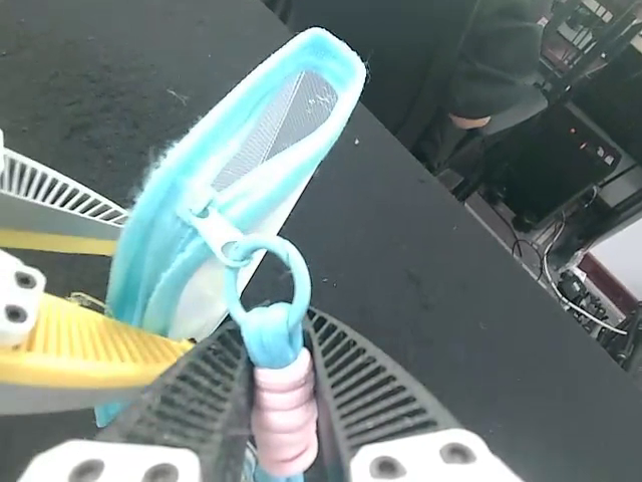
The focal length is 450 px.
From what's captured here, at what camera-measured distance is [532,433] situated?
370 millimetres

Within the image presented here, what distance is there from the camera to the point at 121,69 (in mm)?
413

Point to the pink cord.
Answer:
[282,403]

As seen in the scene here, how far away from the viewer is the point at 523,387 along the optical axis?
0.39 meters

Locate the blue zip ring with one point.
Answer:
[266, 242]

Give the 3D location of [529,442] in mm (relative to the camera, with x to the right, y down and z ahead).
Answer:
(171, 164, 364)

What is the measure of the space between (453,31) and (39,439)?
647mm

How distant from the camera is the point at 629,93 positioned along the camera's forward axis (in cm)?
128.2

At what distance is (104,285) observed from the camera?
30.8cm

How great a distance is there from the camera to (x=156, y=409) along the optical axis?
0.293 feet

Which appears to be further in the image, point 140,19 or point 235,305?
point 140,19

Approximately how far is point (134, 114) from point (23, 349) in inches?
12.72

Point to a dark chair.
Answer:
(514, 111)

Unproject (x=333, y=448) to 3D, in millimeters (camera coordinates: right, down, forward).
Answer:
(4, 41, 88)

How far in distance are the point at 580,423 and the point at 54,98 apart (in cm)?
51.8

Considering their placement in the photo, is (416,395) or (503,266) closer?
(416,395)

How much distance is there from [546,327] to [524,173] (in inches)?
47.16

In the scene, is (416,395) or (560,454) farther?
(560,454)

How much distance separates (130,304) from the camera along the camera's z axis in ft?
0.48

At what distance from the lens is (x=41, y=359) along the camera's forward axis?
11.0 cm
